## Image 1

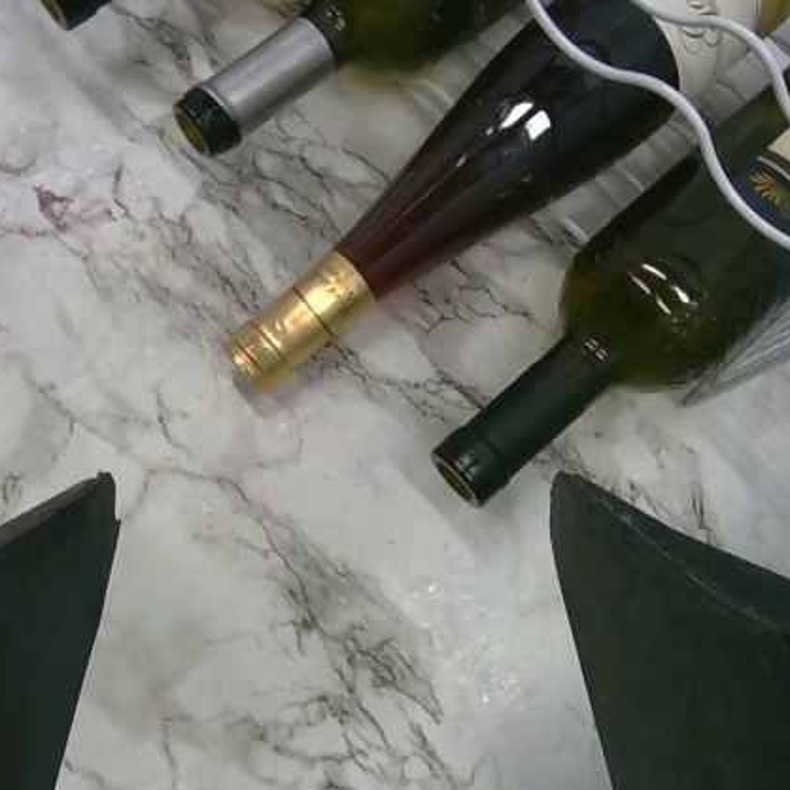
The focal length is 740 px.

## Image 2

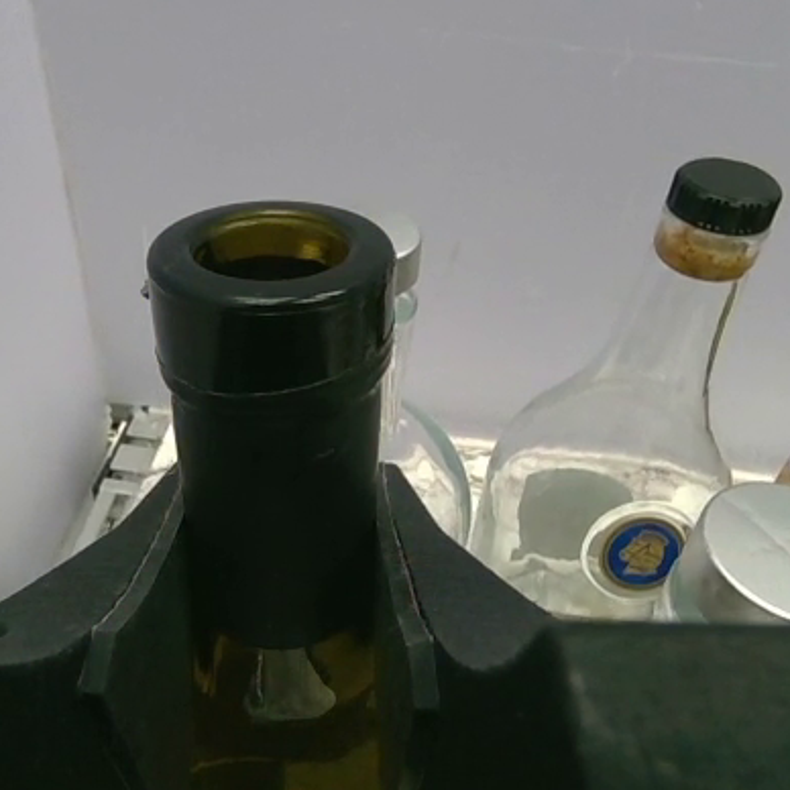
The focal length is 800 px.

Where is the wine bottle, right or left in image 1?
Right
